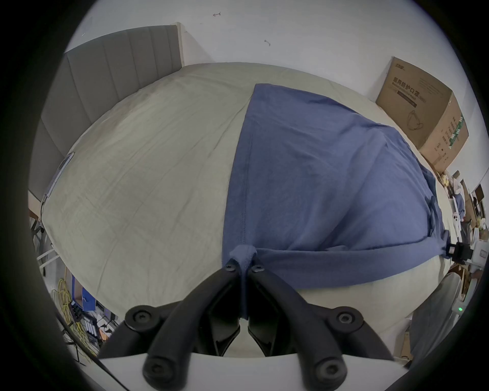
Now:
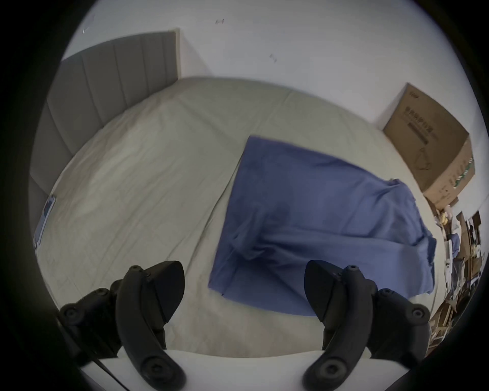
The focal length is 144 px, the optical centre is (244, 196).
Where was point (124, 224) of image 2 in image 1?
[156, 132]
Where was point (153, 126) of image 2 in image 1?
[173, 89]
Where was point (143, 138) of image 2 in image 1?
[166, 95]
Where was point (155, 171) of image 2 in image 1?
[183, 105]
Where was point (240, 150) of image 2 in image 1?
[250, 92]
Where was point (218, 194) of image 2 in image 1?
[238, 109]
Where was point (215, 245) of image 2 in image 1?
[240, 129]
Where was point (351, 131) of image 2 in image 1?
[341, 94]
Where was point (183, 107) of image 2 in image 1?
[195, 78]
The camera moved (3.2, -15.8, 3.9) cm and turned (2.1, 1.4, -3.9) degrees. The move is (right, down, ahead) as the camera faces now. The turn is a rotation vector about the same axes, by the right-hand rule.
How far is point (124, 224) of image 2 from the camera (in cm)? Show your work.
Match in image 1: (156, 132)
Lens distortion: too large to triangulate
Depth ≈ 16.8 cm
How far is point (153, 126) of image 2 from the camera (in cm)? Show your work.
Match in image 1: (173, 89)
Lens distortion: too large to triangulate
Depth ≈ 30.8 cm
